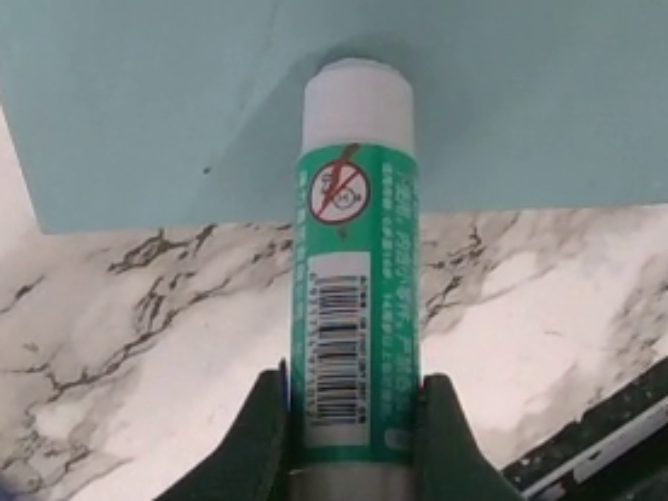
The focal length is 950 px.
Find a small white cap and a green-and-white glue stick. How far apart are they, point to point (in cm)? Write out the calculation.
Small white cap: at (359, 102), depth ≈ 14.8 cm
Green-and-white glue stick: at (359, 206), depth ≈ 14.1 cm
Offset across the image ≈ 1.7 cm
Depth offset = 14.8 − 14.1 = 0.7 cm
Distance = √(offset across the image² + depth offset²) = √(1.7² + 0.7²) = 1.8 cm
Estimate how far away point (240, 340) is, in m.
0.197
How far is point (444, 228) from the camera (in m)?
0.181
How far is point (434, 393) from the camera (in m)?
0.137
